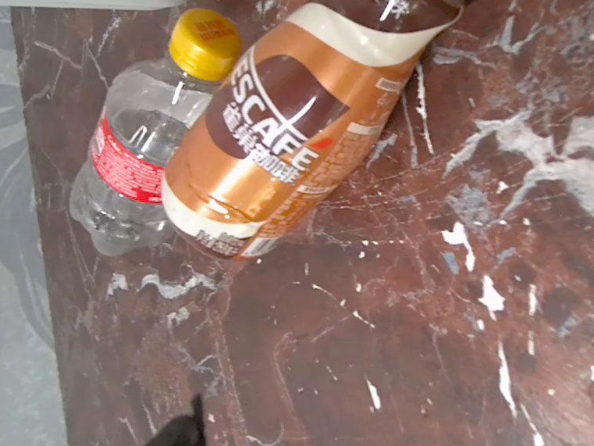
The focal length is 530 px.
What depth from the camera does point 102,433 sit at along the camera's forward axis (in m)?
0.565

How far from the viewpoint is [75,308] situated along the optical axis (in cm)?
58.7

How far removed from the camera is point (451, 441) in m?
0.211

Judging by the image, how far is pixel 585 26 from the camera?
138 millimetres

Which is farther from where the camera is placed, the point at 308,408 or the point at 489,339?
the point at 308,408

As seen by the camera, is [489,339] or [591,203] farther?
[489,339]

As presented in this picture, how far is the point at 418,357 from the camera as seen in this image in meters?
0.219

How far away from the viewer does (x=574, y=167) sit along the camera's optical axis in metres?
0.149

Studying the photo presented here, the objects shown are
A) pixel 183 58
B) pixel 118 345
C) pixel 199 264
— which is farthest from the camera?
pixel 118 345

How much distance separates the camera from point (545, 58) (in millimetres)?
150

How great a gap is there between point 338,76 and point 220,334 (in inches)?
8.69

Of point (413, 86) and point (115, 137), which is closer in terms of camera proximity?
point (413, 86)

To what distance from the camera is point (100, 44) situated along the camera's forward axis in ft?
1.485

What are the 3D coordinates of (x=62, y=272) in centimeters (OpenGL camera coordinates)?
(-22.4, -4.0, -60.9)

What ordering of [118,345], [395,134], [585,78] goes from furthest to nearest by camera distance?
[118,345], [395,134], [585,78]

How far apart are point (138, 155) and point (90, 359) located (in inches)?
13.64

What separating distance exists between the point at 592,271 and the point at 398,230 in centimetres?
8.2

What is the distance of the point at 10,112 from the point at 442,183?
670mm

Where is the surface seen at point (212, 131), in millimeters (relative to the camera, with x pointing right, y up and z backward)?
(-28, 32, -201)

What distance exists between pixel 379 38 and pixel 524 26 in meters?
0.048

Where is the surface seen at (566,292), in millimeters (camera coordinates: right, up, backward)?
(86, -21, -160)

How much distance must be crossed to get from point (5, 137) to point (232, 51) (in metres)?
0.565

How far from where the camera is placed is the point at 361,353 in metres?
0.247
